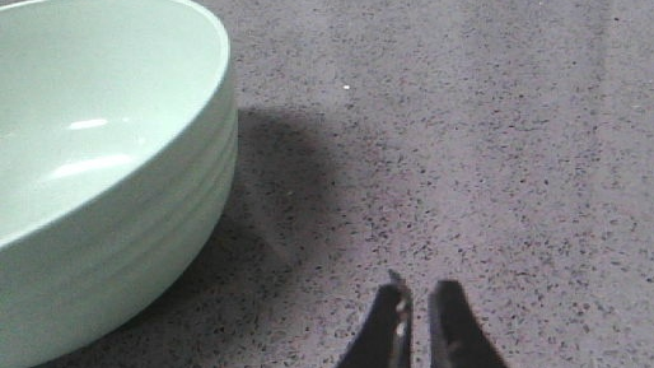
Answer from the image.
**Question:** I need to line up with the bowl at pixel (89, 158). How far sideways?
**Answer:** Around 17.0 centimeters to the left.

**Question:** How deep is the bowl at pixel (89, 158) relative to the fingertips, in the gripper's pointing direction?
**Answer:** It's 21.9 centimeters.

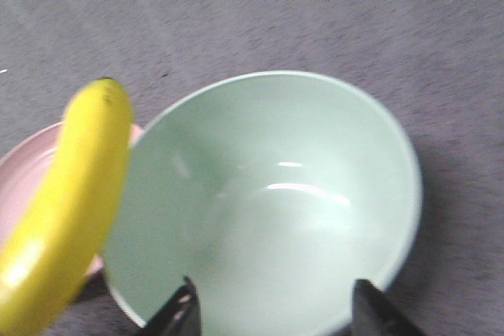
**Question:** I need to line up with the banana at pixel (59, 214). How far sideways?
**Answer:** Around 10.0 centimeters to the left.

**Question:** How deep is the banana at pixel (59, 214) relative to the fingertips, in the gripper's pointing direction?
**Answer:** It's 8.9 centimeters.

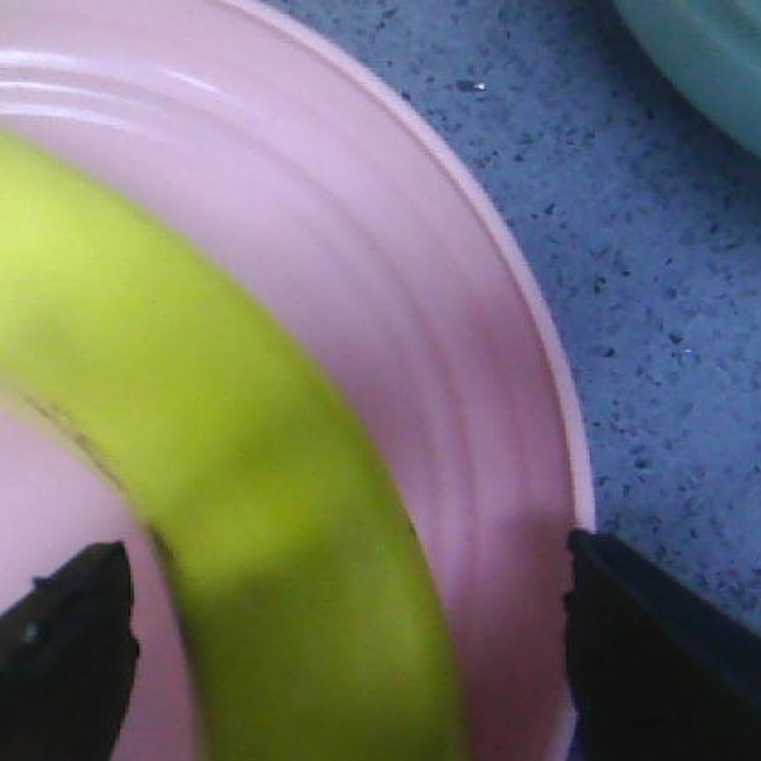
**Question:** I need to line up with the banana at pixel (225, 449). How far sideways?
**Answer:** Around 1.6 centimeters to the left.

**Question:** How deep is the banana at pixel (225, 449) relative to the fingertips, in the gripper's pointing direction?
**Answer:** It's 1.0 centimeters.

